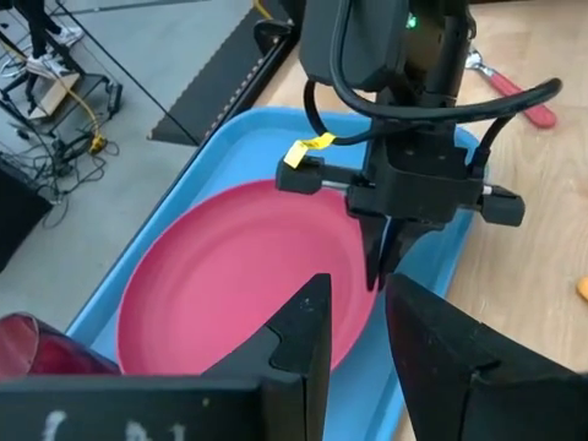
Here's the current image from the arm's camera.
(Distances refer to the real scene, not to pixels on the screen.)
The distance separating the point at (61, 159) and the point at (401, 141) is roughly 111.5 inches.
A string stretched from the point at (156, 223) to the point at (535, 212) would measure 16.1 inches.
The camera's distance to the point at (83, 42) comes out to 145.1 inches.
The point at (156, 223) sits 19.2 inches from the camera.
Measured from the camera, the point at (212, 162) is 21.0 inches away.
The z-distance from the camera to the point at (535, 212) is 13.1 inches.
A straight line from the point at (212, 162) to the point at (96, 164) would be 89.8 inches long.
